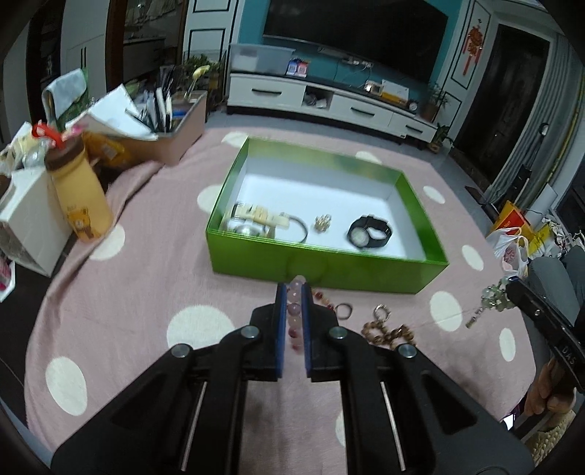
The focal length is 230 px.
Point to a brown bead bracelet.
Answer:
(388, 333)

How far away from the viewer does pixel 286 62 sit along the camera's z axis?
1371 millimetres

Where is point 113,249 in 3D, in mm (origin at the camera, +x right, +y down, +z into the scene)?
(-237, 24, 227)

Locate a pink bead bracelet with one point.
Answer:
(294, 311)

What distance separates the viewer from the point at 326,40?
139.1 centimetres

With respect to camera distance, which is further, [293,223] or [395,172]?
[395,172]

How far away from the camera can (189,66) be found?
1298 mm

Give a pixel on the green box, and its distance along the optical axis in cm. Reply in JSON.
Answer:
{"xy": [325, 272], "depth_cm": 23.2}

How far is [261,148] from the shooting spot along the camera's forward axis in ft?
1.118

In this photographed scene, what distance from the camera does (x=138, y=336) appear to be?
0.172m

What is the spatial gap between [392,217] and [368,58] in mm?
1989

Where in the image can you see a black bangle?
(298, 228)

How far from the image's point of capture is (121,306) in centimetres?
18.6

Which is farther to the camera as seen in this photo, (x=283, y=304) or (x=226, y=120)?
(x=226, y=120)

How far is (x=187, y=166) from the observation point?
1.216ft

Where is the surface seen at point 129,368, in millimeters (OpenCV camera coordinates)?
(-161, 135, 146)

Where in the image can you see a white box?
(29, 219)

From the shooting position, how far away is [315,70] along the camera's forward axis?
166.1cm

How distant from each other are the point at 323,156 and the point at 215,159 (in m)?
0.205

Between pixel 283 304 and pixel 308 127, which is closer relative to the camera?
pixel 283 304

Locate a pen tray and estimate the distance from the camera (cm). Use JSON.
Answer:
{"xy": [176, 131], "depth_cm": 32.5}

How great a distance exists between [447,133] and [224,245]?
2995 mm

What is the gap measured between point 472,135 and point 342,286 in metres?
3.230
